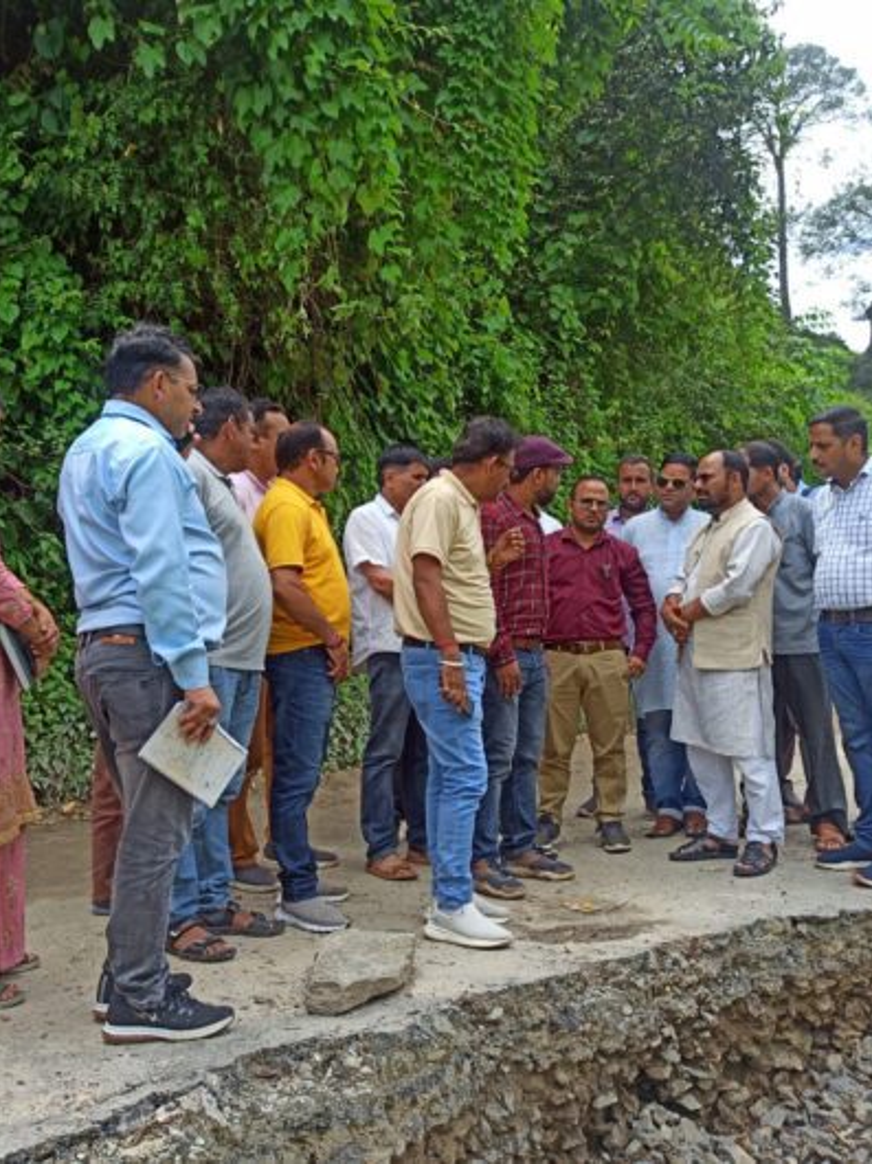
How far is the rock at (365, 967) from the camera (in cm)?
338.5
